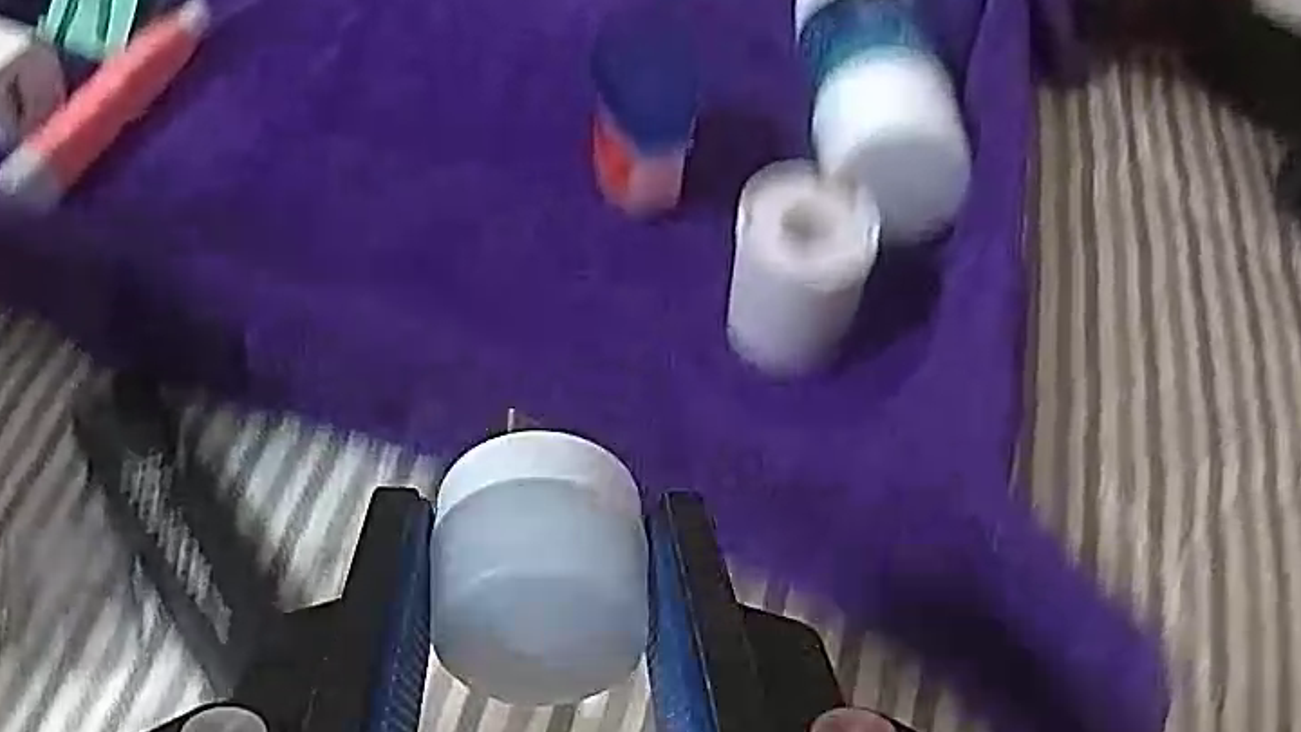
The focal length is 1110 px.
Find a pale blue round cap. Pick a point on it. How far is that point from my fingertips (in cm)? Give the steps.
Where the fingertips would meet: pixel (547, 546), depth ≈ 12.9 cm
Pale blue round cap: pixel (535, 586), depth ≈ 10.1 cm
Ahead = object depth − fingertip depth = 10.1 − 12.9 = -2.8 cm
Right of the fingertips ≈ -0.1 cm
Down from the fingertips ≈ -0.4 cm
Total distance = √(ahead² + right² + down²) = √((-2.8)² + (-0.1)² + (-0.4)²) = 2.8 cm
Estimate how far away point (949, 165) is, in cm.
23.9
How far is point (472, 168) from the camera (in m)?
0.280
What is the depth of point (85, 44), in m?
0.319
